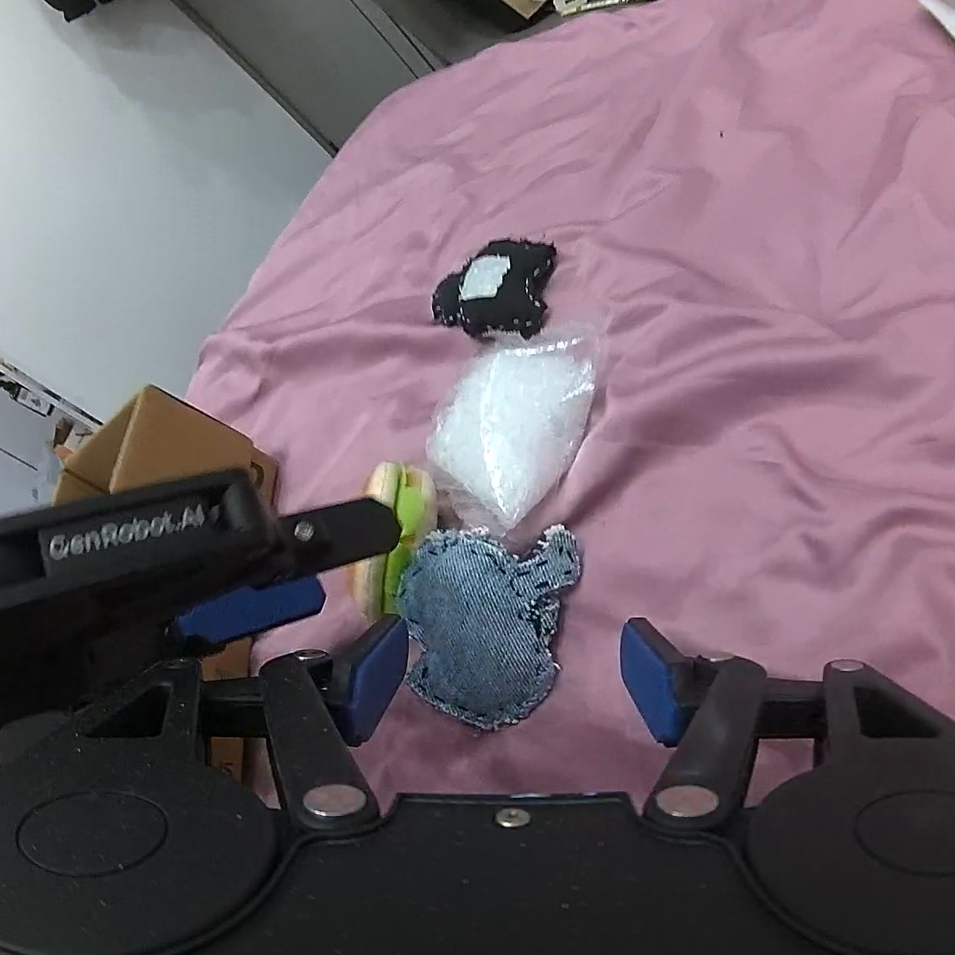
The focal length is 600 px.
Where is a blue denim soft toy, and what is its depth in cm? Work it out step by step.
Position in the image: (480, 608)
Edges: (486, 537), (495, 729)
Size in pixels = √((495 - 486)² + (729 - 537)²) = 192 px
Physical size ≈ 6.3 cm
Depth = focal length × physical size / size in pixels = 600 × 6.3 / 192 = 19.7 cm
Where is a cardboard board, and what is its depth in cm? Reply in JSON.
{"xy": [158, 438], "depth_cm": 26.7}
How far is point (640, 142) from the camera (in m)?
0.281
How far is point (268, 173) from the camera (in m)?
1.335
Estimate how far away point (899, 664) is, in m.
0.119
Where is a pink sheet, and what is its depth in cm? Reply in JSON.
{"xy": [865, 434], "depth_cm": 15.4}
